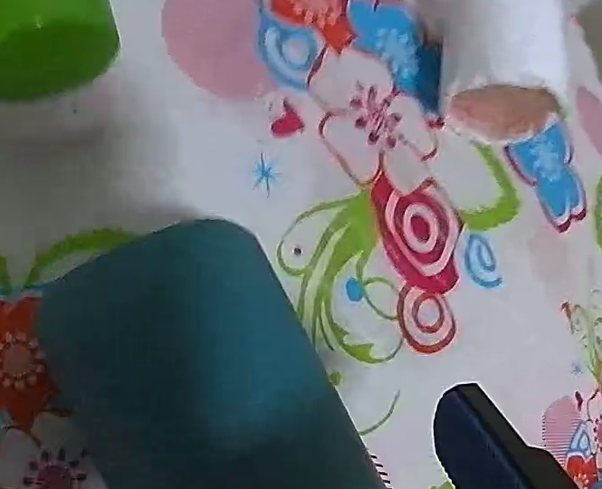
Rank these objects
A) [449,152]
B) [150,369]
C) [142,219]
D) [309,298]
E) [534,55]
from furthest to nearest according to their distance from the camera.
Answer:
1. [449,152]
2. [534,55]
3. [309,298]
4. [142,219]
5. [150,369]

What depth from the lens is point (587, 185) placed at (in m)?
0.33

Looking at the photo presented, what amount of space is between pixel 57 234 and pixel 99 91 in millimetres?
57

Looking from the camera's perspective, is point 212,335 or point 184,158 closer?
point 212,335

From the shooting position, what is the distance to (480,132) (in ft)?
0.91

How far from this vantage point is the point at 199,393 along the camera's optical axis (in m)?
0.12

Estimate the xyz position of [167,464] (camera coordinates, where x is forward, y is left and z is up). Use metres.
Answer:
(0.114, 0.028, -0.049)

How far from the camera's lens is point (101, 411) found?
4.75 inches

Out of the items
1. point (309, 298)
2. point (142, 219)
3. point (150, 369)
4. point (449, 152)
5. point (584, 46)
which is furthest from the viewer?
point (584, 46)

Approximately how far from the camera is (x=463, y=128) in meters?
0.28

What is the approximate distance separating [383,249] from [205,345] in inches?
4.75

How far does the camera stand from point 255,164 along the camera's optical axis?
8.19 inches

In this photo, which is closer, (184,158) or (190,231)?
(190,231)

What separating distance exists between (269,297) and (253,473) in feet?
0.14

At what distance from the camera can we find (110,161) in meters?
0.18

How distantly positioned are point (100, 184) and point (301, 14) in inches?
5.22

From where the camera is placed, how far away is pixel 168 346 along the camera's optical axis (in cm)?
11.8

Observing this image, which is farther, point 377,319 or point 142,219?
point 377,319

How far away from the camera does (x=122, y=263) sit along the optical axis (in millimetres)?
125

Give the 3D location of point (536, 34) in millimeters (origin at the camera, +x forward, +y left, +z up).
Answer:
(234, -115, 95)

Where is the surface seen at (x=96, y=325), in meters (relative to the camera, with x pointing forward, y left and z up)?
(0.122, 0.047, -0.019)

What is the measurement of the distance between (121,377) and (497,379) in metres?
0.18

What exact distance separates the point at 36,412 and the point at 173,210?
8.1 centimetres
